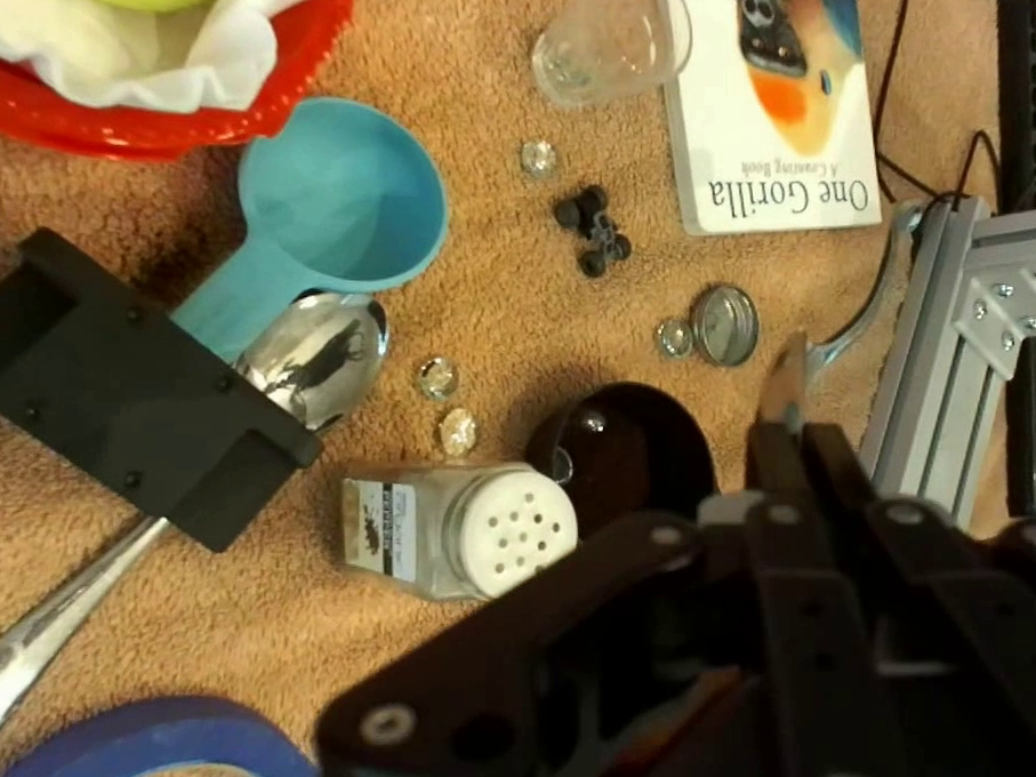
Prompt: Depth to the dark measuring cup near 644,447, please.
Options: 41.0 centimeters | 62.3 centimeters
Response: 41.0 centimeters

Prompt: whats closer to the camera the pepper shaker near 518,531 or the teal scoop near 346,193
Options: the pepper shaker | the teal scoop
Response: the pepper shaker

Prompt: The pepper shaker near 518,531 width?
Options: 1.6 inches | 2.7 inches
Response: 1.6 inches

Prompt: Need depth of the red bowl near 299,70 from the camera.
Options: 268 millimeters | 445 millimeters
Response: 268 millimeters

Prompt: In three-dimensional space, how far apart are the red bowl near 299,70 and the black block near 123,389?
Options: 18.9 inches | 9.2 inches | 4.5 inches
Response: 4.5 inches

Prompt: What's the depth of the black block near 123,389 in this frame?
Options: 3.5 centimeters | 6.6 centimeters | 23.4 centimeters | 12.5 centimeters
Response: 23.4 centimeters

